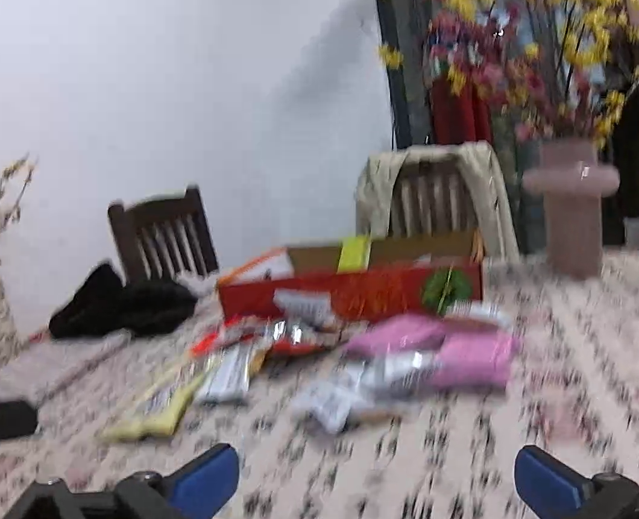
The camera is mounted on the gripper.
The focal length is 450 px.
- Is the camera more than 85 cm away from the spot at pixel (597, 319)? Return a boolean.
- False
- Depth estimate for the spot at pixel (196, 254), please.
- Roughly 138.0 cm.
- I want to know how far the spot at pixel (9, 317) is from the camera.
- The spot at pixel (9, 317) sits about 63.1 cm away.
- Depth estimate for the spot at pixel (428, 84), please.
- The depth is 149.2 cm.
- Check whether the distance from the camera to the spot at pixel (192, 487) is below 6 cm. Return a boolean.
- False
